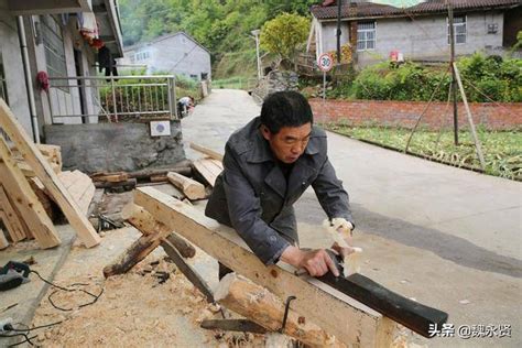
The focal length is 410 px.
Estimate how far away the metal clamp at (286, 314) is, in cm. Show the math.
Endpoints: (292, 295), (279, 332)
Actual span ≈ 17.7 cm
Span in pixels = √((292 − 279)² + (332 − 295)²) = 39 px
Depth = focal length × actual span ÷ span in pixels = 410 × 17.7 ÷ 39 = 186.1 cm
